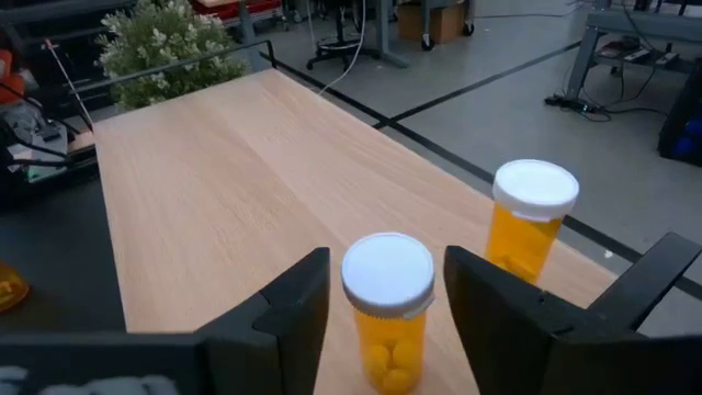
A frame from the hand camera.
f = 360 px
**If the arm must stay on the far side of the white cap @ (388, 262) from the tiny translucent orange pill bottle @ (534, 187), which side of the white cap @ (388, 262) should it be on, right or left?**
left

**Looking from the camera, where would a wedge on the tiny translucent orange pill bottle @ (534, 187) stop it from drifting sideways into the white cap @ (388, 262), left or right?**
left

